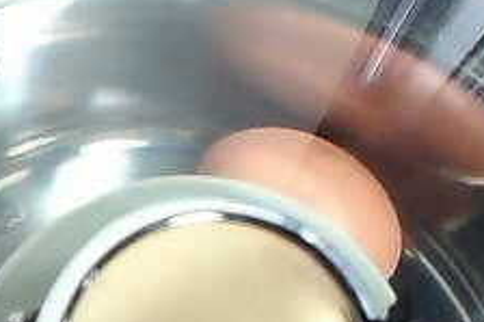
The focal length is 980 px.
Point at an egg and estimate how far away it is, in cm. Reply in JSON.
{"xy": [297, 165], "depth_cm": 23.2}
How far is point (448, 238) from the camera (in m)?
0.239
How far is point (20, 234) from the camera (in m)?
0.223
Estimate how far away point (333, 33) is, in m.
0.231
